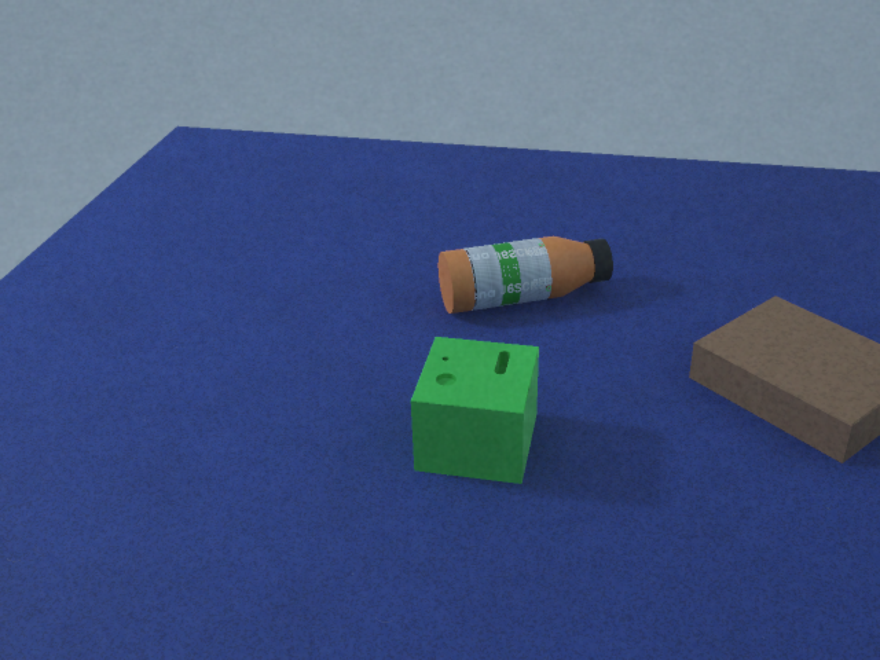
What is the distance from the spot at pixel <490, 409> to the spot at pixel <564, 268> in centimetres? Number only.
18.6
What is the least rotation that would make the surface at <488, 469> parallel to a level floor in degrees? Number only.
90
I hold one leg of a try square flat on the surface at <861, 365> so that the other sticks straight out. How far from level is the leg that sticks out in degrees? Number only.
90
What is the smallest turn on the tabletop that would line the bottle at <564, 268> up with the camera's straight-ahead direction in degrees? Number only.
77
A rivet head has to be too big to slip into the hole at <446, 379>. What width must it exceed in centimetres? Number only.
1.1
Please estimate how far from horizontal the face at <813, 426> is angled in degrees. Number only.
90
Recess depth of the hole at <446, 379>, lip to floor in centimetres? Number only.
0.3
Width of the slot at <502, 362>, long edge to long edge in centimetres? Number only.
0.6
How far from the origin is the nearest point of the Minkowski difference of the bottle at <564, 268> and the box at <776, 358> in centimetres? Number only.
9.9
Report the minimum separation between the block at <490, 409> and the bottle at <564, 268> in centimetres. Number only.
8.7
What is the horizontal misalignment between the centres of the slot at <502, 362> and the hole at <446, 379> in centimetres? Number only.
3.5
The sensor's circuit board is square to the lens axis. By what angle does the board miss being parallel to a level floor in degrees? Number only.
57
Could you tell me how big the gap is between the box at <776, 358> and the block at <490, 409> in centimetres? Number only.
10.3
